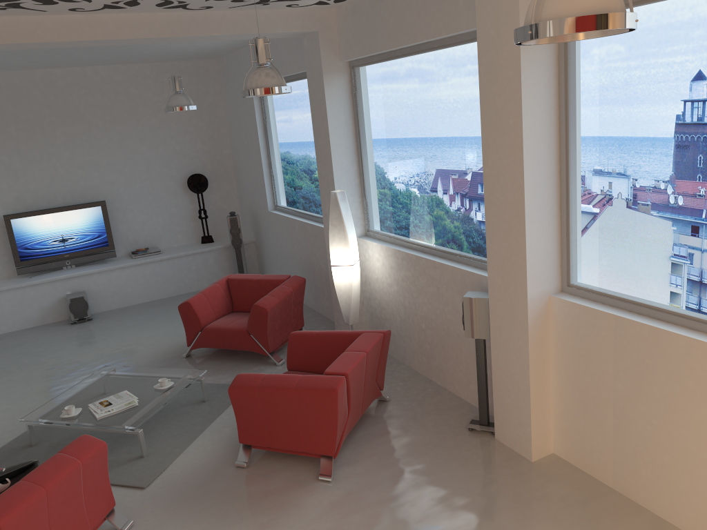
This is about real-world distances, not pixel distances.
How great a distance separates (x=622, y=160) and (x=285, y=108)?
524 cm

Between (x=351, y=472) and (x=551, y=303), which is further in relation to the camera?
(x=351, y=472)

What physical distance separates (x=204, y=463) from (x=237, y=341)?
75.5 inches

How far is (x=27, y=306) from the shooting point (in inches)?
337

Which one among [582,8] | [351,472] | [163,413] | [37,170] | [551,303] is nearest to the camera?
[582,8]

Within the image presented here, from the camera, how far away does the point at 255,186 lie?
931 cm

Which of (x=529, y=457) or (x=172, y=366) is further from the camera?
(x=172, y=366)

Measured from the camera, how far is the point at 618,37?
342cm

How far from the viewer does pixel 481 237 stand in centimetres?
487

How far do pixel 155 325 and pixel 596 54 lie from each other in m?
6.47

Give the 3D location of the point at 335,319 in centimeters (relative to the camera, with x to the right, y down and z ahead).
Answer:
(-21, 62, 705)

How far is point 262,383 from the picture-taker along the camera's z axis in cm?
448

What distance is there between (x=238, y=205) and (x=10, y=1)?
613cm

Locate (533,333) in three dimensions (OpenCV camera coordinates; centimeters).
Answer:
(121, 46, 412)

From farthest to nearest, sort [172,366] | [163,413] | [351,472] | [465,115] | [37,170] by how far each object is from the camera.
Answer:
[37,170]
[172,366]
[163,413]
[465,115]
[351,472]

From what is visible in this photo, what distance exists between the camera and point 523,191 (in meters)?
3.87

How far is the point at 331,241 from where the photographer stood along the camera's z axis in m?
6.02

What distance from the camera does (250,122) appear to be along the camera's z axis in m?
8.94

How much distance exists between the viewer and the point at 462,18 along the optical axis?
4360 mm

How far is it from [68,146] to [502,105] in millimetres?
7275

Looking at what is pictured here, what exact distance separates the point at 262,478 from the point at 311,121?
436 cm

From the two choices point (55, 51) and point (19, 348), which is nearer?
point (55, 51)

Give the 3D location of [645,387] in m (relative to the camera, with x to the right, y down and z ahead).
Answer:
(1.71, 0.72, 3.58)
